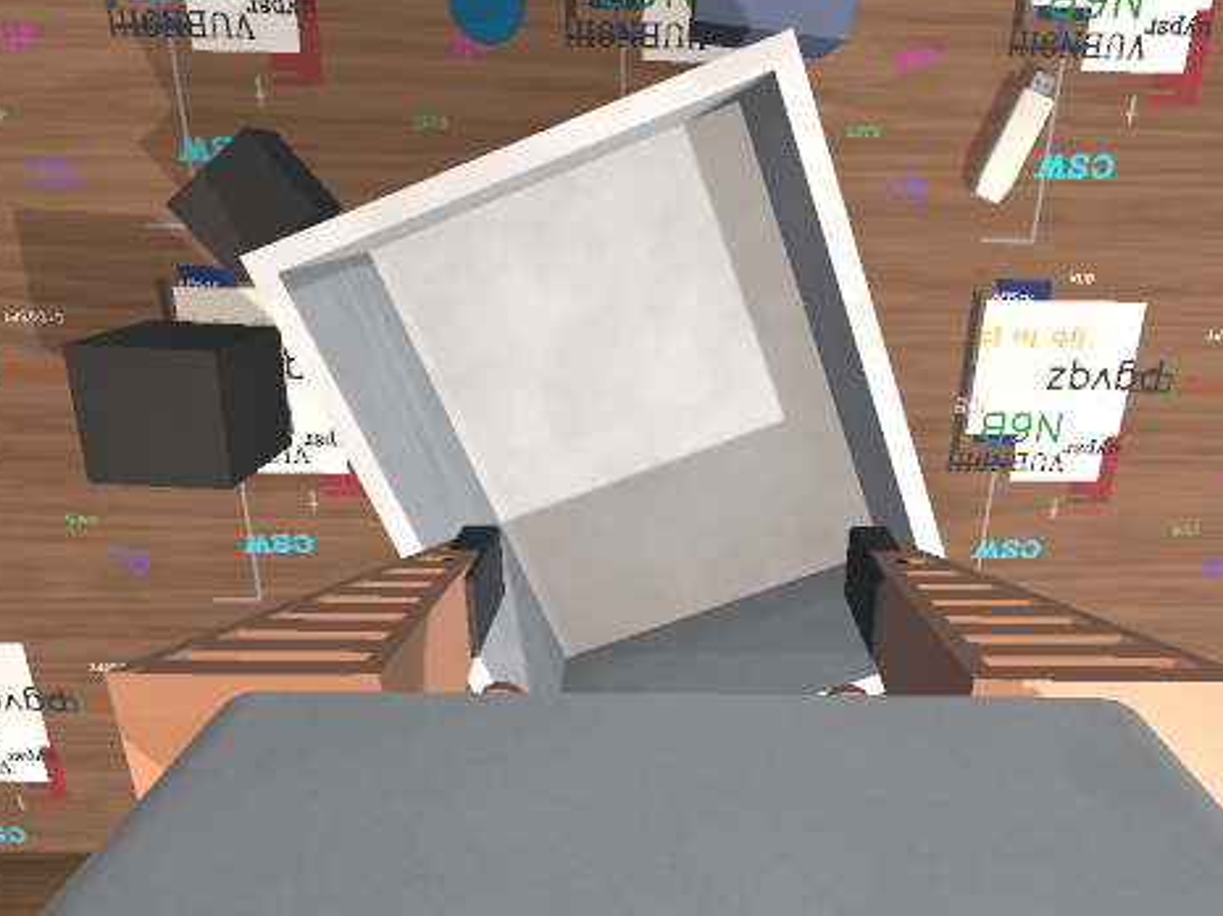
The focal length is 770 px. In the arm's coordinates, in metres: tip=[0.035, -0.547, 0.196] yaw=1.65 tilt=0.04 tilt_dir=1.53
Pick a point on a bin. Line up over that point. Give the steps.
Bin: at (624, 385)
Spot straight below the gripper: (655, 356)
Offset right in the picture ≈ -0.012 m
Offset up in the picture ≈ -0.011 m
Picture right, in the arm's axes = (cos(yaw), sin(yaw)) = (cos(1.65), sin(1.65)) = (-0.079, 0.997)
Picture up, in the arm's axes = (-sin(yaw), cos(yaw)) = (-0.997, -0.079)
Move = offset right * picture right + offset up * picture up = -0.012 * (-0.079, 0.997) + (-0.011) * (-0.997, -0.079) = (0.012, -0.011) m
New position = tip + move = (0.035, -0.547) + (0.012, -0.011) = (0.047, -0.558) m
Distance to move = sqrt(0.012^2 + (-0.011)^2) = 0.016 m
Lined up before moving (within 0.02 m)? 0.016 < 0.02, so yes
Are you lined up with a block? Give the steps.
Block: at (251, 198)
Spot straight below the gripper: (655, 356)
Offset right in the picture ≈ -0.136 m
Offset up in the picture ≈ 0.060 m
Picture right, in the arm's axes = (cos(yaw), sin(yaw)) = (cos(1.65), sin(1.65)) = (-0.079, 0.997)
Picture up, in the arm's axes = (-sin(yaw), cos(yaw)) = (-0.997, -0.079)
Move = offset right * picture right + offset up * picture up = -0.136 * (-0.079, 0.997) + 0.060 * (-0.997, -0.079) = (-0.049, -0.140) m
New position = tip + move = (0.035, -0.547) + (-0.049, -0.140) = (-0.014, -0.687) m
Distance to move = sqrt((-0.049)^2 + (-0.140)^2) = 0.148 m
Lined up (within 0.02 m)? 0.148 >= 0.02, so no
